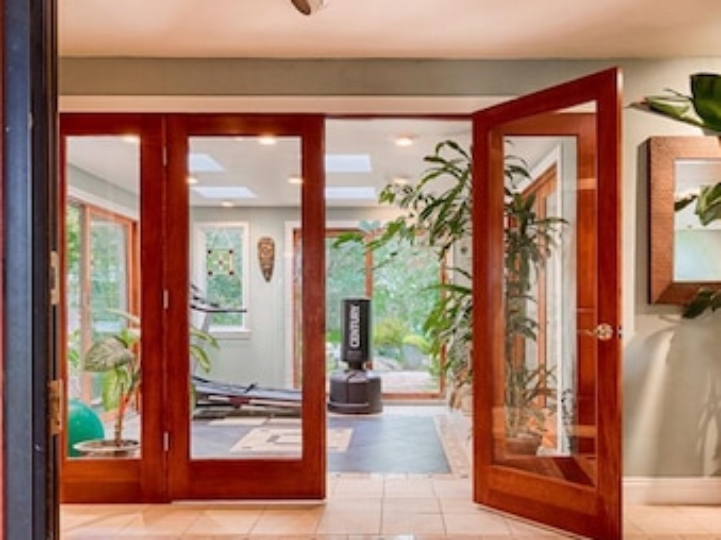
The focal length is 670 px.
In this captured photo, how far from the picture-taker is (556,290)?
3.43 m

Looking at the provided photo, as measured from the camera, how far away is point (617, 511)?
115 inches

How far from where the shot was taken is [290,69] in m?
3.77

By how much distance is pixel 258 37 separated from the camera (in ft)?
11.6

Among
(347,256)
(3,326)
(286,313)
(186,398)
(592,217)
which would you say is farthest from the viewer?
(347,256)

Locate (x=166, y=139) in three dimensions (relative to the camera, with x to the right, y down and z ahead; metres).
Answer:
(-1.08, -0.72, 3.94)

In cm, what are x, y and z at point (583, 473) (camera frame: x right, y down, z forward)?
(109, 99, 315)

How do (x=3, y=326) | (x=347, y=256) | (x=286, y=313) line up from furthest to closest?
(x=347, y=256) → (x=286, y=313) → (x=3, y=326)

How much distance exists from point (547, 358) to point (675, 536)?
1049mm

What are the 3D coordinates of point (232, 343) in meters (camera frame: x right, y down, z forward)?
(-0.85, 0.51, 4.58)

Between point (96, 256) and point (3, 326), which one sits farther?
point (96, 256)

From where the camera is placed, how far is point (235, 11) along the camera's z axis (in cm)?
329

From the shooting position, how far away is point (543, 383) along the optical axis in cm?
347

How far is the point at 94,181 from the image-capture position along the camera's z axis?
4009 mm

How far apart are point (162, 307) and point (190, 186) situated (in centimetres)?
71

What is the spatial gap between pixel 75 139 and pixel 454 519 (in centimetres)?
298

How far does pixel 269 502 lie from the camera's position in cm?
377

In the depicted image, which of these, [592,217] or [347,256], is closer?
[592,217]

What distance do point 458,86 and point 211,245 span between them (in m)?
2.05

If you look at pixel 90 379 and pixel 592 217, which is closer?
pixel 592 217

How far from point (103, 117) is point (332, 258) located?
17.6ft

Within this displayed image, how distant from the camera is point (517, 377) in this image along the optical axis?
353 cm

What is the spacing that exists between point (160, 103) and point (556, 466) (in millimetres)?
2883
